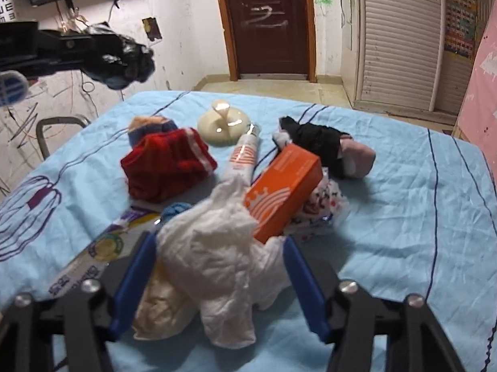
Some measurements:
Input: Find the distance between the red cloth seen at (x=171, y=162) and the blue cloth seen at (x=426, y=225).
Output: 0.215 m
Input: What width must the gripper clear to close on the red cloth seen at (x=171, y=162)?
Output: 0.076 m
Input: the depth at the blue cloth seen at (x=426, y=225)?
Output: 0.142 m
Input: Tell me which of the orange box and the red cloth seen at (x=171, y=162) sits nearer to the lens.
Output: the orange box
